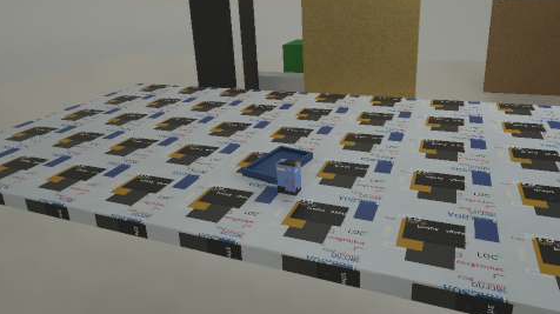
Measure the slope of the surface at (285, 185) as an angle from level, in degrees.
90

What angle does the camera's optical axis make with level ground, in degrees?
23

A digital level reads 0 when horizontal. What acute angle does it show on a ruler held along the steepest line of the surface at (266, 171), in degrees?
6

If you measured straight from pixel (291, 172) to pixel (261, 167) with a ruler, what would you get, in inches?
5.0

